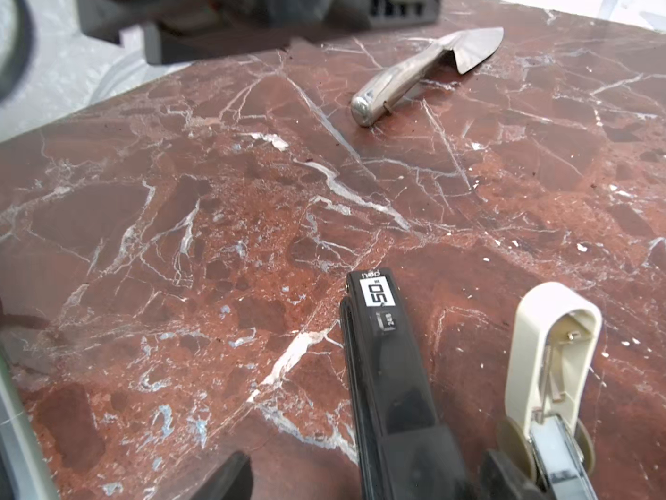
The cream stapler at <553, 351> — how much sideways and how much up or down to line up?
right by 75 mm, up by 10 mm
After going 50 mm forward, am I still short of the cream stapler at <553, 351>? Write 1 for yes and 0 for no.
0
